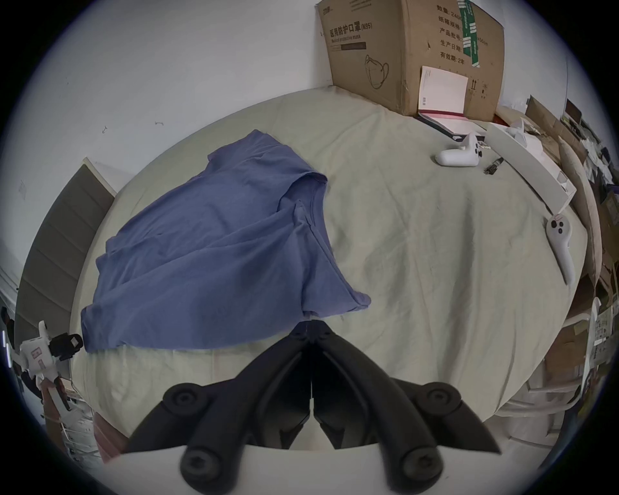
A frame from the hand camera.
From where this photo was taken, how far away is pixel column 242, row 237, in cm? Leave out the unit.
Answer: 20.9
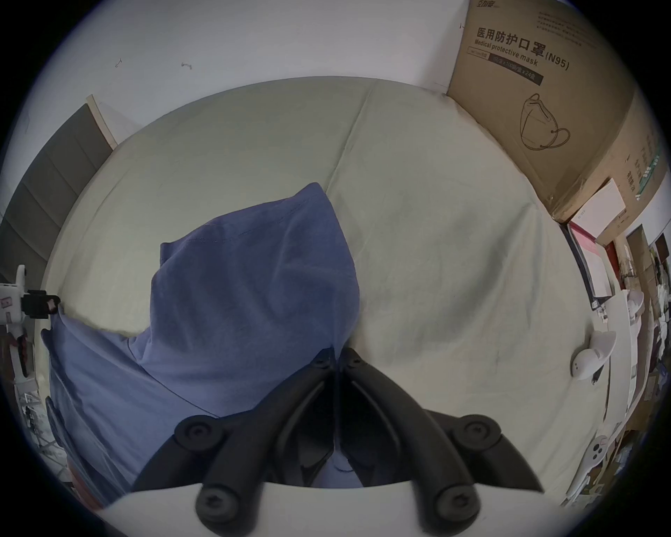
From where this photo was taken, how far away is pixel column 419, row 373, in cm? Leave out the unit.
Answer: 11.2
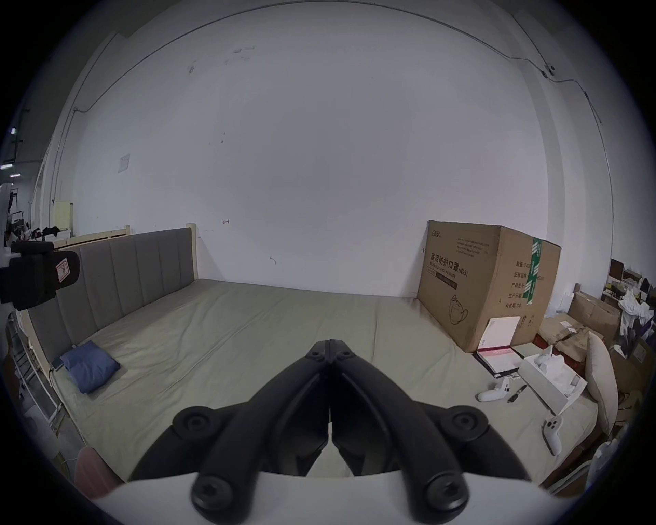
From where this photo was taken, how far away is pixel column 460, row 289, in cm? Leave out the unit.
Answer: 70.8
